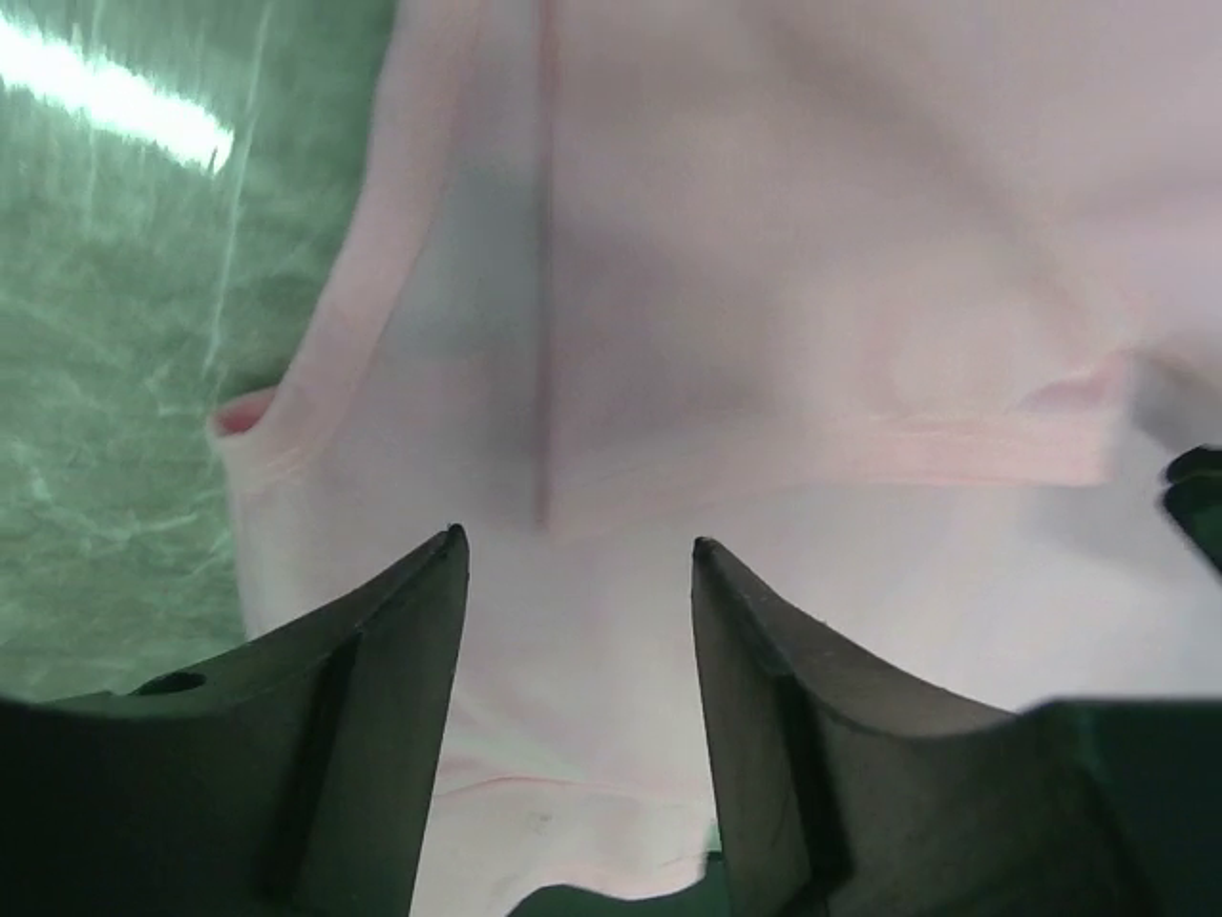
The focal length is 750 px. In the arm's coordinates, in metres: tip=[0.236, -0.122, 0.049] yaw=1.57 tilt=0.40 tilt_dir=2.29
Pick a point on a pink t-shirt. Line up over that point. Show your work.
Pink t-shirt: pixel (812, 285)
Spot straight below the gripper: (531, 435)
Error right in the picture ≈ 0.070 m
Error up in the picture ≈ 0.032 m
Picture right, in the arm's axes = (cos(yaw), sin(yaw)) = (cos(1.57), sin(1.57)) = (0.001, 1.000)
Picture up, in the arm's axes = (-sin(yaw), cos(yaw)) = (-1.000, 0.001)
Move = error right · picture right + error up · picture up = 0.070 · (0.001, 1.000) + 0.032 · (-1.000, 0.001) = (-0.032, 0.070) m
Target = tip + move = (0.236, -0.122) + (-0.032, 0.070) = (0.204, -0.052) m
Distance to move = √((-0.032)² + 0.070²) = 0.077 m
Lined up to begin with (within 0.02 m)? 0.077 ≥ 0.02, so no
